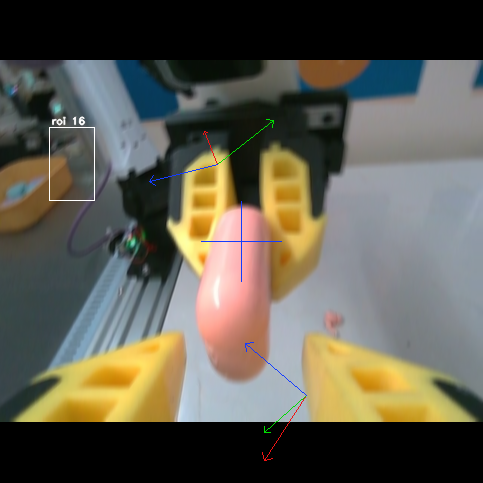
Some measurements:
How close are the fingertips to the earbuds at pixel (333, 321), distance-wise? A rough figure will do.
31 cm
